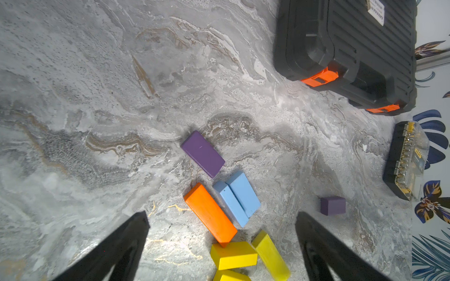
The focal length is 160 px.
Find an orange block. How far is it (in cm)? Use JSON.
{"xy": [202, 204], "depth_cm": 20.7}
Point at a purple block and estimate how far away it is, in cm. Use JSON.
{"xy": [196, 146], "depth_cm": 20.7}
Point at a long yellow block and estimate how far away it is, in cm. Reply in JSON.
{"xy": [263, 244], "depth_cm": 24.7}
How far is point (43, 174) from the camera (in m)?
0.157
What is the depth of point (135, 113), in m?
0.193
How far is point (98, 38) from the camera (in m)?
0.180
